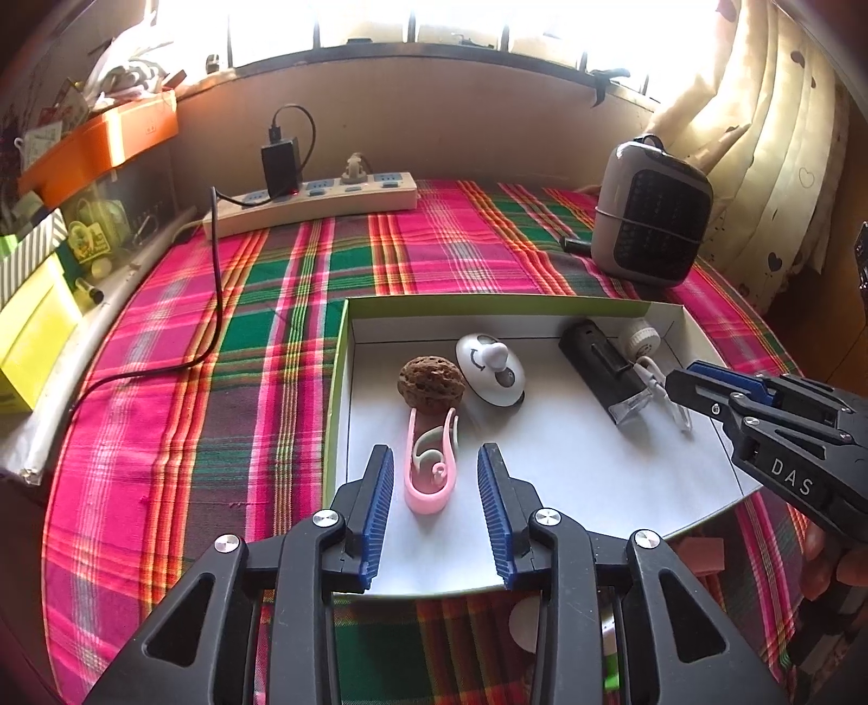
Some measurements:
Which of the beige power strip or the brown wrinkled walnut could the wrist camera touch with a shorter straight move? The brown wrinkled walnut
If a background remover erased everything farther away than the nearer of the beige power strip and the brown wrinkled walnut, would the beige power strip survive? No
